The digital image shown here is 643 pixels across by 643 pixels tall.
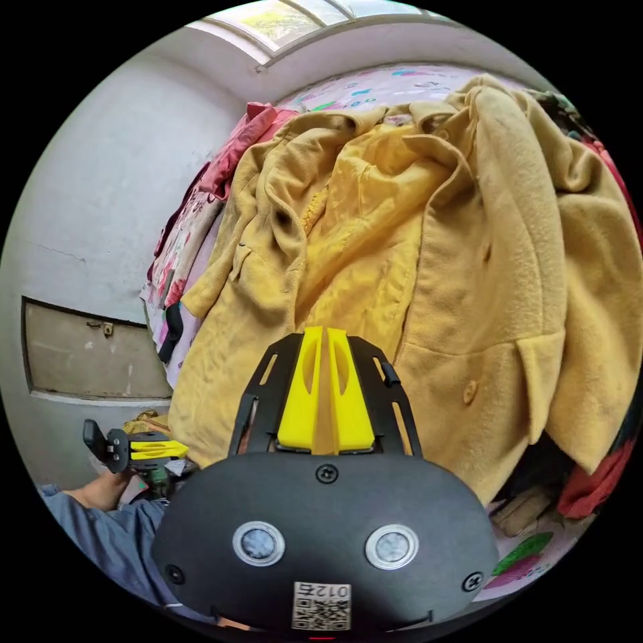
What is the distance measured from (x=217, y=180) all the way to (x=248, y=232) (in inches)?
10.10

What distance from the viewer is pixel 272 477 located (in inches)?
1.66

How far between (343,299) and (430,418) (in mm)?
193

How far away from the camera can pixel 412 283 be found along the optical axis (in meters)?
0.210

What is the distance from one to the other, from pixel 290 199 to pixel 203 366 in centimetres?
43.1

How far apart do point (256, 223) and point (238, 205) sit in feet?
0.276

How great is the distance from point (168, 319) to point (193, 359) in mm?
330

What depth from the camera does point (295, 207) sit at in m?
0.335

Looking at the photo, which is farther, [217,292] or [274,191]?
[217,292]

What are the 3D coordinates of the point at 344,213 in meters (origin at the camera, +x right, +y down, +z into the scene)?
(0.037, -0.190, 0.279)

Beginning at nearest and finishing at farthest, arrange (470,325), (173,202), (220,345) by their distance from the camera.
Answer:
1. (470,325)
2. (220,345)
3. (173,202)

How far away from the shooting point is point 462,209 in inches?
7.83

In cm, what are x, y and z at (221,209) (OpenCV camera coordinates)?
(-43.7, -50.7, 64.7)

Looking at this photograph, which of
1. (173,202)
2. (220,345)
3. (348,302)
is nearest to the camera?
(348,302)

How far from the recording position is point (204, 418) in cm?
34.3

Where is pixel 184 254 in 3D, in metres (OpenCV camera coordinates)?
(-0.595, -0.311, 0.644)

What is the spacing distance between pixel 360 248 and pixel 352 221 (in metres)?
0.047

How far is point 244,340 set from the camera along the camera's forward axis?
1.124 feet

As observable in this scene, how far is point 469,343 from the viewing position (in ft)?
0.566

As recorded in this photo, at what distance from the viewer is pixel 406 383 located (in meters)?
0.206

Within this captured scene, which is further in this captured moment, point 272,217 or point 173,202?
point 173,202

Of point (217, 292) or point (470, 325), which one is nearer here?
point (470, 325)

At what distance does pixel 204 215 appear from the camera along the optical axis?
66.2cm
